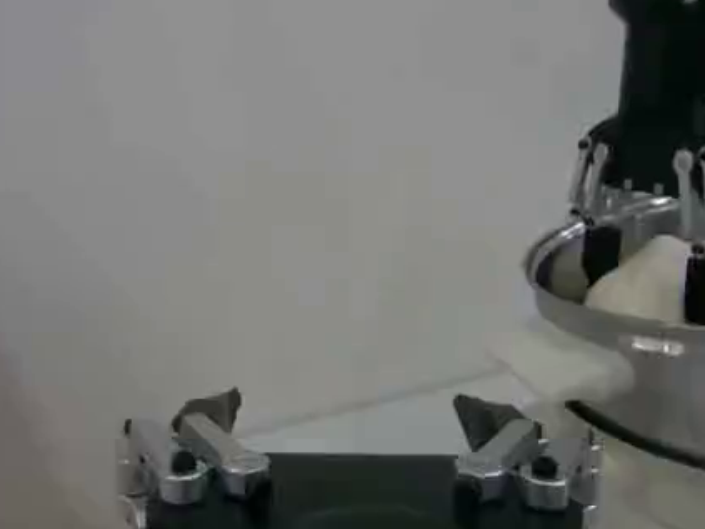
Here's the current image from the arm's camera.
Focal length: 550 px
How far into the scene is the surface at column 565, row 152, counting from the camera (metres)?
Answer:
0.621 m
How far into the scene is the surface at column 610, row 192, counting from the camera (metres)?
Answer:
0.335 m
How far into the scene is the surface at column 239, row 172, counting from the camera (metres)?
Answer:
0.618 m
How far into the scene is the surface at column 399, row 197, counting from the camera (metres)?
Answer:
0.632 m
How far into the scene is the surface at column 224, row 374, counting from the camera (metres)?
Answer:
0.692 m
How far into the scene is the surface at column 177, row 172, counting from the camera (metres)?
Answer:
0.616 m
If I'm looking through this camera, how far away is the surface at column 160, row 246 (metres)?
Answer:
0.639 m
